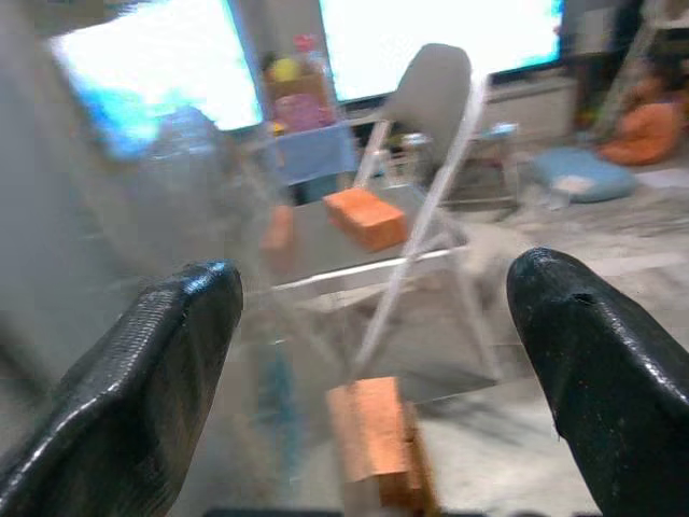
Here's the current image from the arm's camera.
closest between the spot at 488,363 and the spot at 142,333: The spot at 142,333.
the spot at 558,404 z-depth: 8.1 centimetres.
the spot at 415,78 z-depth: 96.3 centimetres.
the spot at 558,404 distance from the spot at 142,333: 7.3 centimetres.
